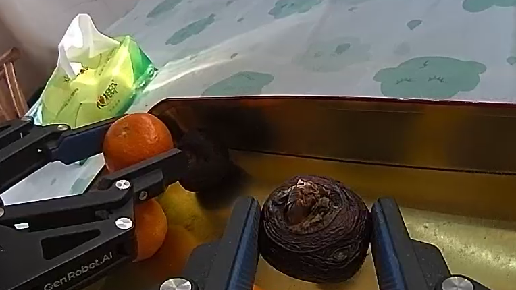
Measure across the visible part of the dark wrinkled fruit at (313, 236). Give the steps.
Actual size ~ 3.1 cm
Endpoints: (305, 281), (326, 176)
Size in pixels = sqrt((326 - 305)**2 + (281 - 176)**2) = 107 px
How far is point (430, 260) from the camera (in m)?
0.091
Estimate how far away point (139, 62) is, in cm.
40.5
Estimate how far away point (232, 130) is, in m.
0.253
